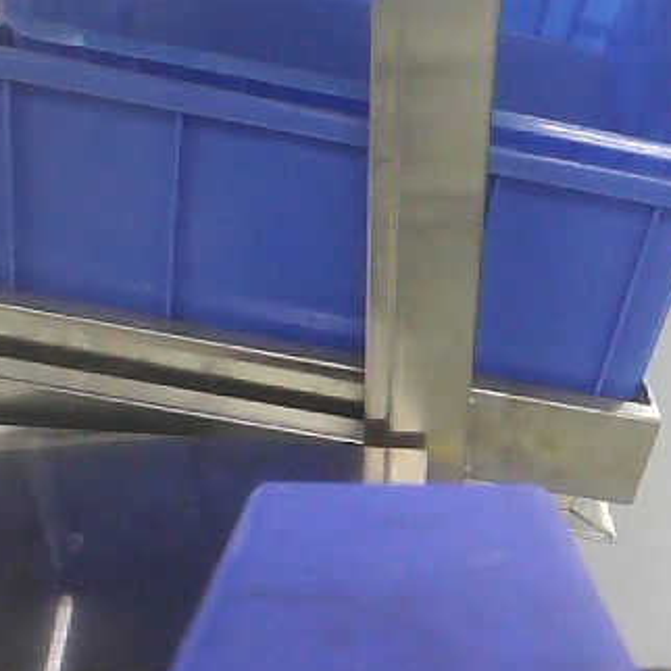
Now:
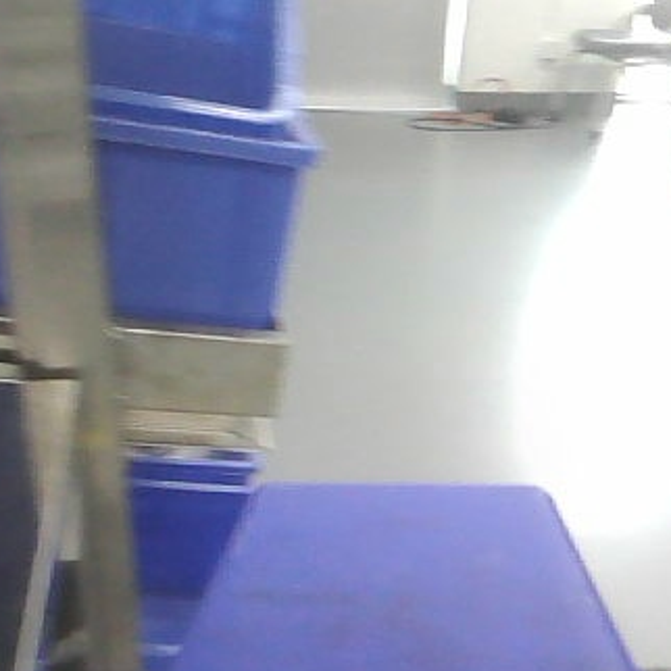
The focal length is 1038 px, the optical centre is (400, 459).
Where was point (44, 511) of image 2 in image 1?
hidden
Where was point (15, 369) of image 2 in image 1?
[358, 428]
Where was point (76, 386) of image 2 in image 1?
[420, 456]
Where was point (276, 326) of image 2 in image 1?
[646, 396]
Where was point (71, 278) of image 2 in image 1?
[435, 332]
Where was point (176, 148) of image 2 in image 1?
[568, 184]
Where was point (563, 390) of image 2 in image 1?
out of view
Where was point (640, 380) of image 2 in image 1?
out of view
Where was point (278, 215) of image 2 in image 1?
out of view
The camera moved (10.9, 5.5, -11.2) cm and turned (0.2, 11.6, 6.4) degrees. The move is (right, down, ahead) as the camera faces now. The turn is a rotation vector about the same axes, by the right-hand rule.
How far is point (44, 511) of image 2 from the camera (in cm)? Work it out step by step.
Match in image 1: hidden, so can't triangulate
Estimated depth: about 56.6 cm
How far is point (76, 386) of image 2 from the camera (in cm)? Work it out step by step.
Match in image 1: (420, 456)
Lens distortion: small
Corrected for the turn = (420, 456) rotated by (-0.2, -11.6, -6.4) degrees = (208, 469)
Parallax in x = 208 - 76 = 132 px
Pixels from centre = 208 - 400 = -192 px
Depth = (focal length * move right - pixels from centre * move ahead) / parallax = (1038 * 10.9 - (-192) * (-11.2)) / 132 = (11314.2 - 2150.4) / 132 = 9163.8 / 132 = 69.4 cm
